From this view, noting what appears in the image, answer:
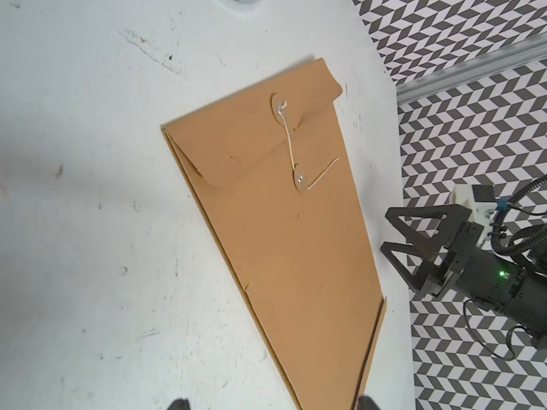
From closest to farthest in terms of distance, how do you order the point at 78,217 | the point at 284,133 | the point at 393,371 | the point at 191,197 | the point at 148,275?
the point at 78,217 → the point at 148,275 → the point at 191,197 → the point at 284,133 → the point at 393,371

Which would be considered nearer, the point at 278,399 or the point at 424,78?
the point at 278,399

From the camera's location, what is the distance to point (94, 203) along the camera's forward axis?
13.6cm

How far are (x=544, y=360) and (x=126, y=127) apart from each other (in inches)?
32.64

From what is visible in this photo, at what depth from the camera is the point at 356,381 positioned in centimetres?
37.4

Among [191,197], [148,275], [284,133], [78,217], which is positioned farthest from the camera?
[284,133]

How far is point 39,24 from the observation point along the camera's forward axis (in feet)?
0.418

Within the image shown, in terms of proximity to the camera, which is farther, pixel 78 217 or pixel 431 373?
pixel 431 373

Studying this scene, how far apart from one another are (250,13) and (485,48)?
65.6cm

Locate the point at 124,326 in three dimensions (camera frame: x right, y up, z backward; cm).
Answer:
(-7.2, -5.6, -13.9)

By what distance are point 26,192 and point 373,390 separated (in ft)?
1.496

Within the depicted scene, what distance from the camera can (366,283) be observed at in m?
0.452

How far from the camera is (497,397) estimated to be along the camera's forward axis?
65.0 centimetres

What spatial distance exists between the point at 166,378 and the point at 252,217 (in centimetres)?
12.2

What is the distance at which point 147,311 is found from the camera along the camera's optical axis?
0.151 meters

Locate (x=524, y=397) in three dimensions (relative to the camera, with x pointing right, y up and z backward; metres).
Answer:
(0.503, -0.366, -0.628)

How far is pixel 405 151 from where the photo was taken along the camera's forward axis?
0.799m

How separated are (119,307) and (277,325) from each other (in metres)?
0.142

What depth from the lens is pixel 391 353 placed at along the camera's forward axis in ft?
1.678

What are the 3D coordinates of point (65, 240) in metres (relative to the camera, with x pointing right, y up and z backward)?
(-0.089, -0.014, -0.123)

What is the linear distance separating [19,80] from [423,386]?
87.9cm

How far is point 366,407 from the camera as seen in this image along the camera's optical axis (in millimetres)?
86

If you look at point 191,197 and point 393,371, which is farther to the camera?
point 393,371
